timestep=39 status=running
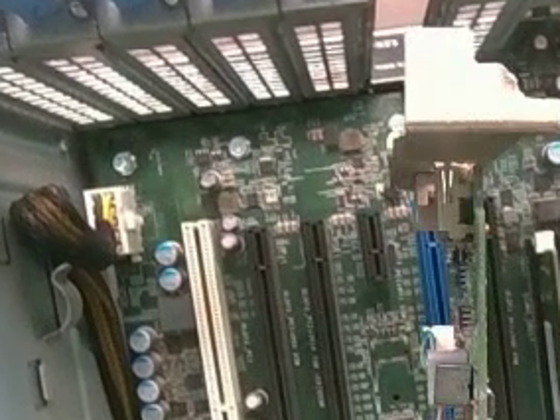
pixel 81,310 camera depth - 27.5 centimeters
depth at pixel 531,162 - 28.0 centimeters
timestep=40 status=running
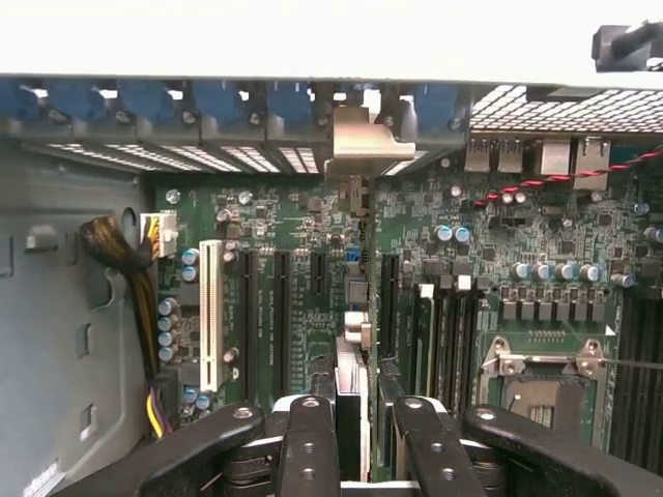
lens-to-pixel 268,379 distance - 24.2 centimeters
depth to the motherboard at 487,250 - 23.5 centimeters
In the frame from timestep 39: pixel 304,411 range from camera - 28.3 centimeters
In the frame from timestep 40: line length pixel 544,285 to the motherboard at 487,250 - 4.0 centimeters
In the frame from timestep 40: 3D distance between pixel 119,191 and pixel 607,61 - 20.9 centimeters
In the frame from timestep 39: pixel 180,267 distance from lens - 28.8 centimeters
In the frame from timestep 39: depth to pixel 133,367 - 28.9 centimeters
